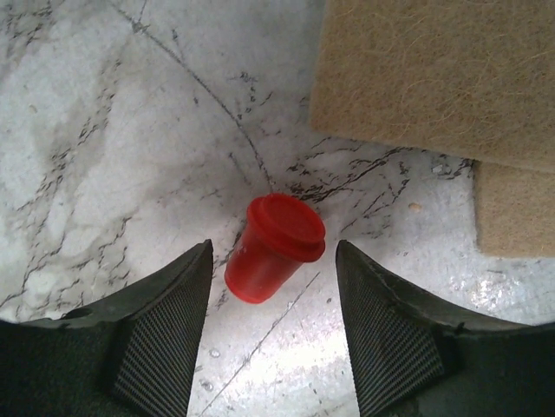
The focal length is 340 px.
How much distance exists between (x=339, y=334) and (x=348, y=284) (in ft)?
0.194

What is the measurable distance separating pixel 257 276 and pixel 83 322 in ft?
0.276

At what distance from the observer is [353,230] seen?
0.520 feet

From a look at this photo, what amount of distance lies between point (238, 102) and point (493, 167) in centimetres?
11.1

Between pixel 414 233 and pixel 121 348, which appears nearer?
pixel 121 348

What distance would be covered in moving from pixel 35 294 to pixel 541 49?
0.878ft

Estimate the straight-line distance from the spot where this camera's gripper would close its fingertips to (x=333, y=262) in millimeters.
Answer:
35

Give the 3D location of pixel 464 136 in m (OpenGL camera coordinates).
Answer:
(0.070, 0.028, -0.127)

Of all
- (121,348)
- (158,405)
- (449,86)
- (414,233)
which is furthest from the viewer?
(414,233)

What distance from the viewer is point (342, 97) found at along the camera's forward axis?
13.4cm

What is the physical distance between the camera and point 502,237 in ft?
0.466

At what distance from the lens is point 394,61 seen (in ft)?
0.413

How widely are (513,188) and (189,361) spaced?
0.455ft

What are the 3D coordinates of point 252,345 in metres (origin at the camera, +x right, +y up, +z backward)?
(-0.014, -0.071, -0.180)

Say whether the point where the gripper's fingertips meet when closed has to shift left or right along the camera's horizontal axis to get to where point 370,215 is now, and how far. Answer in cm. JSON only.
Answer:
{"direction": "right", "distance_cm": 4.7}

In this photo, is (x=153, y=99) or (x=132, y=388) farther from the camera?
(x=153, y=99)

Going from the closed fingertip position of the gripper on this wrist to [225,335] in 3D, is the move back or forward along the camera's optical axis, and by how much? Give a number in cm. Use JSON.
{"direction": "forward", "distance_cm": 3.3}

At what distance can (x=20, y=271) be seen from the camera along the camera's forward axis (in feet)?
0.642

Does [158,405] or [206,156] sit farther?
[206,156]

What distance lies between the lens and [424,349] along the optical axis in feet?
0.206

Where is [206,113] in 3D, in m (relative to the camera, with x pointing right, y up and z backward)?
(-0.034, 0.045, -0.158)

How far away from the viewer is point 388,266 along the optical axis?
0.524 feet

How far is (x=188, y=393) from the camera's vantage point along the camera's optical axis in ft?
0.361

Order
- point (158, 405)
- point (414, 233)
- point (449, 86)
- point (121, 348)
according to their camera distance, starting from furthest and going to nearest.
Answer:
point (414, 233) → point (449, 86) → point (158, 405) → point (121, 348)

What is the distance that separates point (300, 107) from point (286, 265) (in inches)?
2.73

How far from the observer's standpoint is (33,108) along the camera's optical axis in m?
0.172

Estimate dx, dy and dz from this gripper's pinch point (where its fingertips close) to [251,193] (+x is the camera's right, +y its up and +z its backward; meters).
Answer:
(-0.007, 0.026, -0.014)
